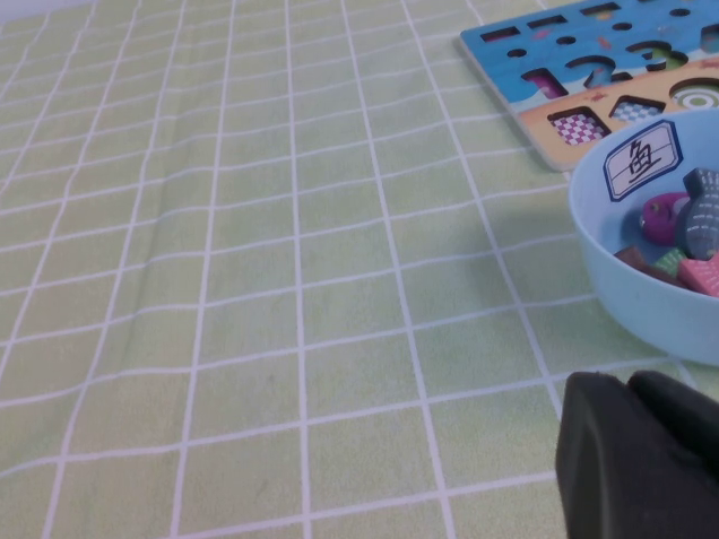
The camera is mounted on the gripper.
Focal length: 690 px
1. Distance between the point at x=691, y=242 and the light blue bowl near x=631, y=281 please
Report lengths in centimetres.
5.7
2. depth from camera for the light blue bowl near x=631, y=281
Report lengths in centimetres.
24.4
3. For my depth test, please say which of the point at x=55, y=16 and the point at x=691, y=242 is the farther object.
point at x=55, y=16
